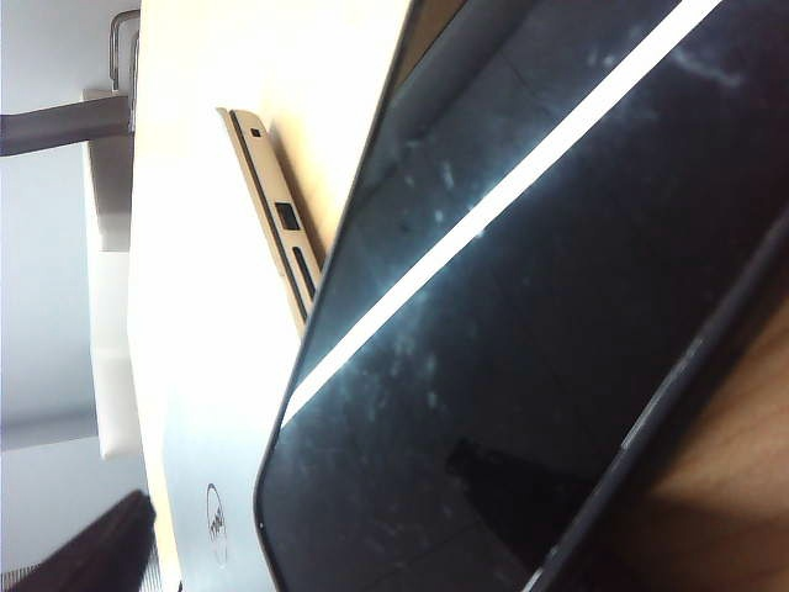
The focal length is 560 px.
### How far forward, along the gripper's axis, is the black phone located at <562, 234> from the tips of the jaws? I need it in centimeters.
1.4 cm

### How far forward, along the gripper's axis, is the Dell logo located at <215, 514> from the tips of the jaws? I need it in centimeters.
10.3 cm

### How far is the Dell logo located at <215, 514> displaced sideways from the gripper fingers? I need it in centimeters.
7.9 cm to the left

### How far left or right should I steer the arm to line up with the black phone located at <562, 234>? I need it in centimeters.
3.3 cm to the right

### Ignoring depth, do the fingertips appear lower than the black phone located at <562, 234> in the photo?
yes

